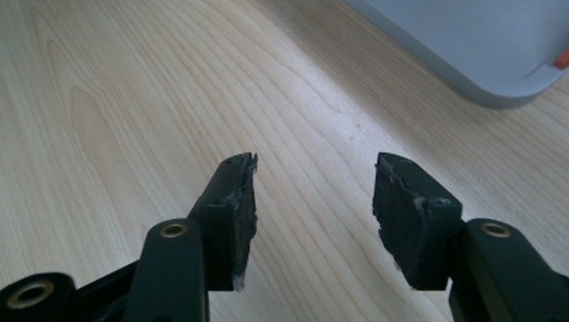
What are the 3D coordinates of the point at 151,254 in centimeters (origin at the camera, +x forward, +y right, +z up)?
(6.2, -2.7, -1.9)

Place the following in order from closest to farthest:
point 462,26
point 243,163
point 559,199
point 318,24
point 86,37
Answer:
1. point 243,163
2. point 559,199
3. point 462,26
4. point 318,24
5. point 86,37

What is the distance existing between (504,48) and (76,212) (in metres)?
0.26

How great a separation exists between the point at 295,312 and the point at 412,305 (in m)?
0.05

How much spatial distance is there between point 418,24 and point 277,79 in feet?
0.28

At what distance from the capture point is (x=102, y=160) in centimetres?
20.1

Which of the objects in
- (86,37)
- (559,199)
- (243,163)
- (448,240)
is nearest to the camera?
(448,240)

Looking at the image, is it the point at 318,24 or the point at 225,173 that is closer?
the point at 225,173

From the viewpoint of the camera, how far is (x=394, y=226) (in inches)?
3.42

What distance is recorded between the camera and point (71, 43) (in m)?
0.24

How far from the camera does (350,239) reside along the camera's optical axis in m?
0.15

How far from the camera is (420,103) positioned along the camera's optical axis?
162mm

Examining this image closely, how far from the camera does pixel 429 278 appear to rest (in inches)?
2.98

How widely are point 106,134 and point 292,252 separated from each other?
0.485 feet

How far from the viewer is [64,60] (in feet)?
0.78

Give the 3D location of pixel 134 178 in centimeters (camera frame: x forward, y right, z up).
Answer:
(19.1, -9.2, -1.1)

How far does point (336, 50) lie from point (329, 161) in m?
0.07

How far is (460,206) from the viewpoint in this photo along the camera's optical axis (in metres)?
0.07

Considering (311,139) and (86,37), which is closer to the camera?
(311,139)

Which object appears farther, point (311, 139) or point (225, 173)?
point (311, 139)

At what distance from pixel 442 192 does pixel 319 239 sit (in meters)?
0.09

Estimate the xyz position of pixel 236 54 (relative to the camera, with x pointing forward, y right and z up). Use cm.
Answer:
(20.1, -3.1, 7.0)

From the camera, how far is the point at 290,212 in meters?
0.16
